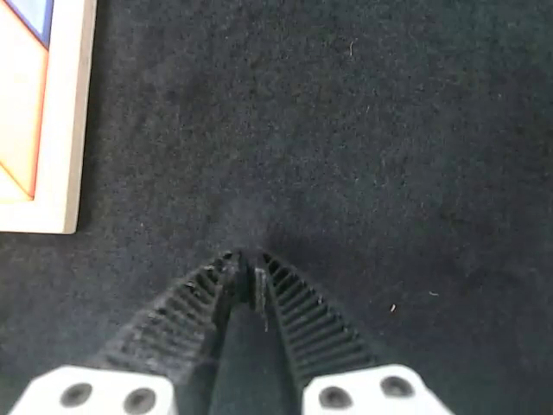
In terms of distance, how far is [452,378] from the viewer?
0.138 metres

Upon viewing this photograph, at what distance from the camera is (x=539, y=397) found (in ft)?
0.453

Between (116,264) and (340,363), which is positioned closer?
(340,363)

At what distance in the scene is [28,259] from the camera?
0.136 m

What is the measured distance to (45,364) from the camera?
5.30 inches

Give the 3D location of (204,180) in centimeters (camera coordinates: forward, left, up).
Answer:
(13.8, 2.4, 0.8)

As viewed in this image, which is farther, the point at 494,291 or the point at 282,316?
the point at 494,291

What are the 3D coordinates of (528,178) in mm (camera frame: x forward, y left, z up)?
(142, -92, 8)

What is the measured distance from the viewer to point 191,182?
0.138 meters

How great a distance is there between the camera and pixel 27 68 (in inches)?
5.27

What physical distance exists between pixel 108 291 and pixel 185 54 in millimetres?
88

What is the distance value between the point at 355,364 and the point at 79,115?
11.7 cm

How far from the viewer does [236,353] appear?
13.8 cm

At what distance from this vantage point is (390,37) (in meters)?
0.143

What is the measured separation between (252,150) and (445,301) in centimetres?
8.6

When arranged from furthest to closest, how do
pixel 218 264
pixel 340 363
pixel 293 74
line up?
pixel 293 74 > pixel 218 264 > pixel 340 363

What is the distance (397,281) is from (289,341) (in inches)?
2.48

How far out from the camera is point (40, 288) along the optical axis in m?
0.136

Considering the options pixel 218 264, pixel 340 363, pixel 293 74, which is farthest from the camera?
pixel 293 74

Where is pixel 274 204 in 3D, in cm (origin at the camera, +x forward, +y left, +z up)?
(13.8, -0.1, -0.1)

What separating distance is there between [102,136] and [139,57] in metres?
0.031

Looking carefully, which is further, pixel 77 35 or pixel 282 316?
pixel 77 35

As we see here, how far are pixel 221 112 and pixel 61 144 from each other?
0.055 meters
